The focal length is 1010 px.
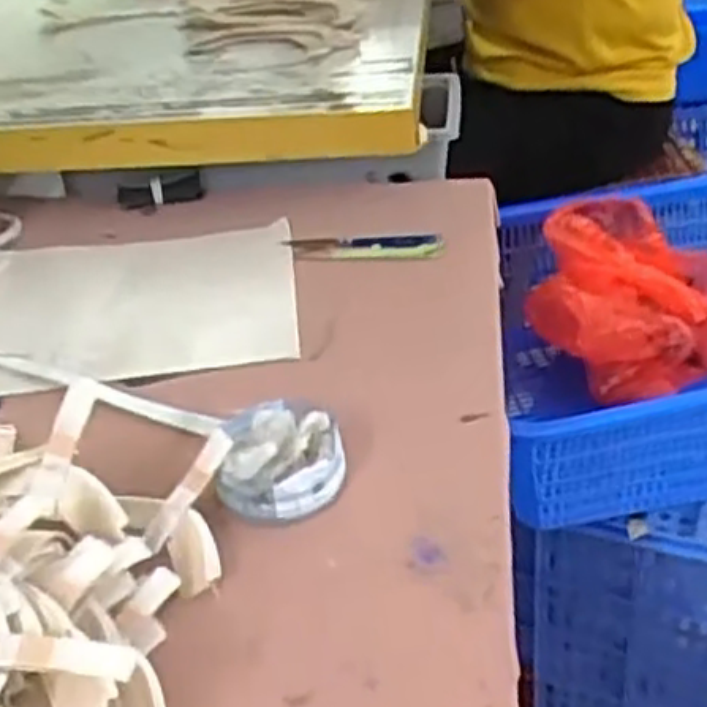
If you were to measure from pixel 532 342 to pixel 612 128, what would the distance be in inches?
10.51

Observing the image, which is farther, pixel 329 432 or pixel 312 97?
pixel 312 97

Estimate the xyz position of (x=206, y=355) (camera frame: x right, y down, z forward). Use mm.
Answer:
(-95, 1, 660)

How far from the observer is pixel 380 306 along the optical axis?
71.5cm

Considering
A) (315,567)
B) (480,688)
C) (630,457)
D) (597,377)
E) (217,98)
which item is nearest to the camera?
(480,688)

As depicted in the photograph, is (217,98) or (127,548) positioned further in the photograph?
(217,98)

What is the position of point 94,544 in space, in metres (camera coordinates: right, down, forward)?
(-0.115, 0.085, 0.458)

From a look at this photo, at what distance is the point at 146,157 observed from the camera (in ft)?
2.666

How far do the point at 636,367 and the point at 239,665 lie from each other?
2.173 feet

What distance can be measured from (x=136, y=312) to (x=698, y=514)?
1.856ft

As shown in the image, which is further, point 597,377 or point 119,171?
point 597,377

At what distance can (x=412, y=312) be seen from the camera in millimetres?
705

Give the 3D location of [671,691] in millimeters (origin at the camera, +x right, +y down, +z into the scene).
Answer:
(329, 350, 1062)

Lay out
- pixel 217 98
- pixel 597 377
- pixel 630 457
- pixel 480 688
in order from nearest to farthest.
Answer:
1. pixel 480 688
2. pixel 217 98
3. pixel 630 457
4. pixel 597 377

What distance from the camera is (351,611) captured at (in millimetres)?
486

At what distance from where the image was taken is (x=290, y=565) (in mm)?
513

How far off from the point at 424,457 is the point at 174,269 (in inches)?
11.68

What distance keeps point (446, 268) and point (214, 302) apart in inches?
6.82

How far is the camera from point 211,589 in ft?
1.630

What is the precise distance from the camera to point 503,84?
3.764 ft

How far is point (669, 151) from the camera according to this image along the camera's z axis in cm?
121.3

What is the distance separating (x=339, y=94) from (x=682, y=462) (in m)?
0.450

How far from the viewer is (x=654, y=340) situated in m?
0.960
